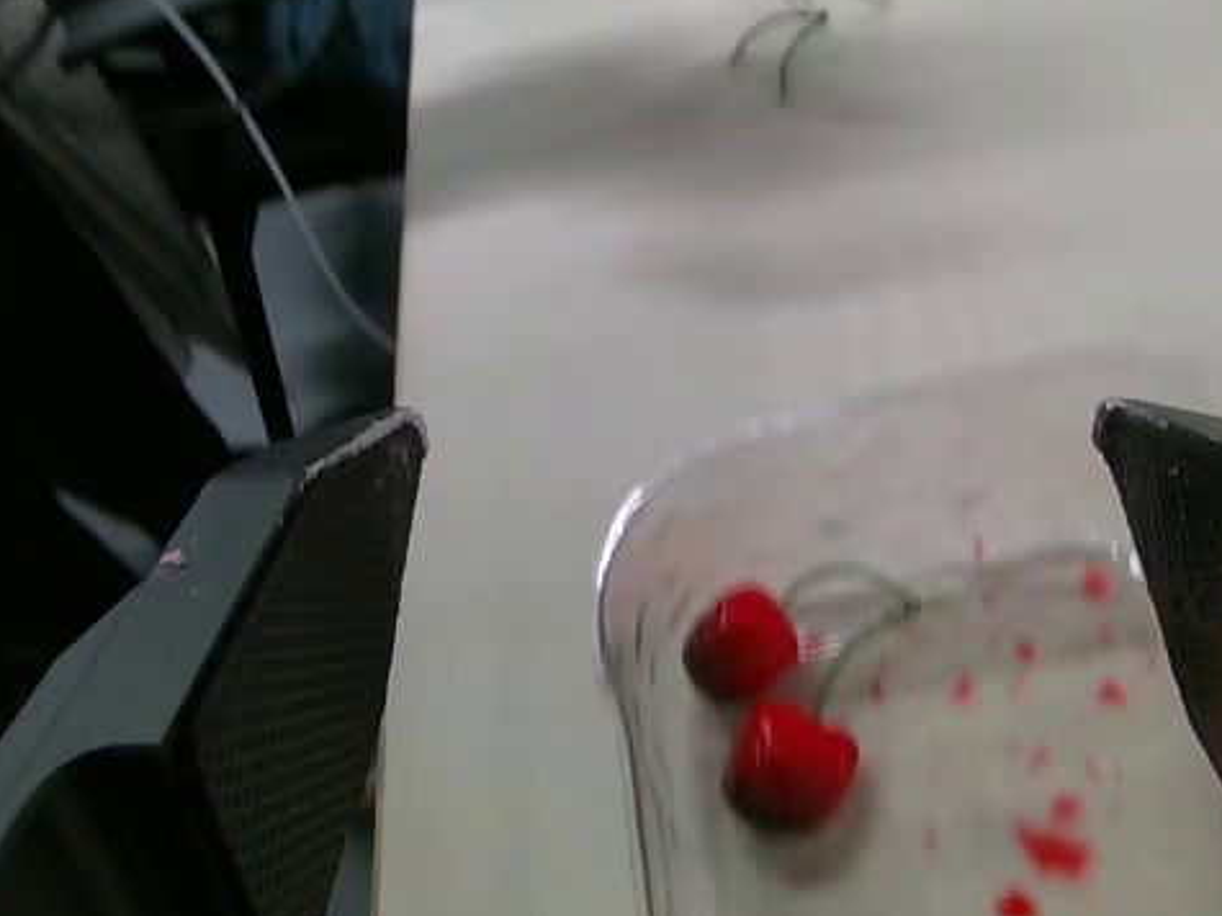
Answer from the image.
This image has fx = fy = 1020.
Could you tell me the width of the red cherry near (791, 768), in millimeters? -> 27
